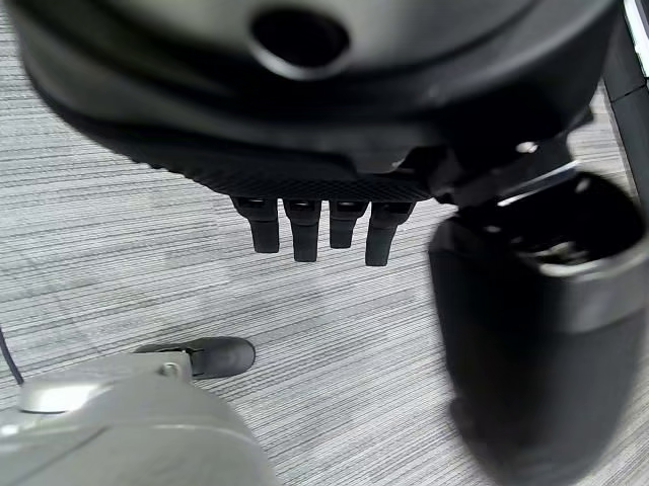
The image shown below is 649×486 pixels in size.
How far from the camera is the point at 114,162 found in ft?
1.725

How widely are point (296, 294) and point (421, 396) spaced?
372 millimetres

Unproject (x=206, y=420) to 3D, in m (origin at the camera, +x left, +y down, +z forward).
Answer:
(0.083, 0.104, 0.192)

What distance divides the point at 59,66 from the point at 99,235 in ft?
1.900

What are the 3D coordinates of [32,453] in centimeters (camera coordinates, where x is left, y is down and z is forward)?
(12.9, 8.4, 12.6)

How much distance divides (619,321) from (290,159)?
0.317 ft

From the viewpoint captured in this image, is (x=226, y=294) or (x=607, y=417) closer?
(x=607, y=417)

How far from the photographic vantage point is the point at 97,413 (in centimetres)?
16.6

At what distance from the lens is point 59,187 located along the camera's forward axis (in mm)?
498

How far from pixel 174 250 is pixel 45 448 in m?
0.451

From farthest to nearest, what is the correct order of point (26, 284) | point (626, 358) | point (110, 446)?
point (26, 284), point (110, 446), point (626, 358)

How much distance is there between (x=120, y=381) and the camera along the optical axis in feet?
0.743

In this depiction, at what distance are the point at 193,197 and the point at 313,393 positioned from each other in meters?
0.437

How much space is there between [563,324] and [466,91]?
0.221 feet

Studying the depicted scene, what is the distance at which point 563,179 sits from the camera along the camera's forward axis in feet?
0.271

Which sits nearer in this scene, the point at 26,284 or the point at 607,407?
the point at 607,407

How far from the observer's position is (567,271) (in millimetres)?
78

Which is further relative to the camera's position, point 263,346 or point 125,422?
point 263,346

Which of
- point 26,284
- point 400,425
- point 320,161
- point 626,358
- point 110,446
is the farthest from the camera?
point 400,425

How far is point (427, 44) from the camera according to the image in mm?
48

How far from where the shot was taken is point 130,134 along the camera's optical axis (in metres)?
0.061

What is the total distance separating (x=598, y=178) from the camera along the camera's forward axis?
0.267 feet

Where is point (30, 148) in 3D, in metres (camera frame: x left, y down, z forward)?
(0.496, -0.171, 0.489)
